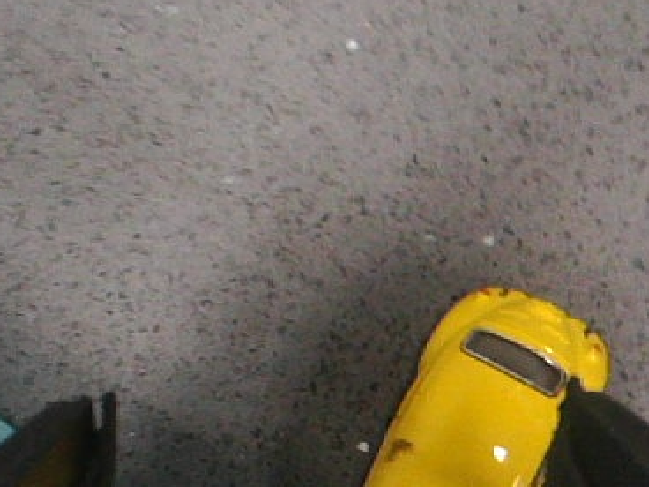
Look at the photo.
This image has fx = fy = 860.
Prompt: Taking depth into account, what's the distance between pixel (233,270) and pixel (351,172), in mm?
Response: About 51 mm apart.

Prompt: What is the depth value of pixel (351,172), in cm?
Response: I'd estimate 28.2 cm.

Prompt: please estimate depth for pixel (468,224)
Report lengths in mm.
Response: The depth is 268 mm.

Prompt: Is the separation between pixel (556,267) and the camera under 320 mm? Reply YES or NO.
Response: YES

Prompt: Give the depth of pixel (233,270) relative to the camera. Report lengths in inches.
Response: About 11.2 in from the camera.

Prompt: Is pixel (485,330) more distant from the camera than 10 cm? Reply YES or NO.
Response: YES

